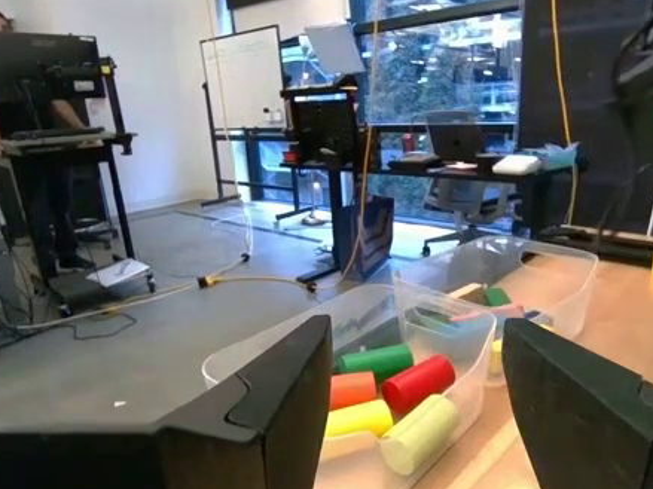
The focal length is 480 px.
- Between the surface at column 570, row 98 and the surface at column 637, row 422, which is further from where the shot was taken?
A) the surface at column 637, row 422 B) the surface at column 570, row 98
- B
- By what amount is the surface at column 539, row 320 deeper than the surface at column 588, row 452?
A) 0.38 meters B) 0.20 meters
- A
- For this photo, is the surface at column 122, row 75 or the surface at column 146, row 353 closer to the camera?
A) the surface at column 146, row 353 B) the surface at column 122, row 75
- A
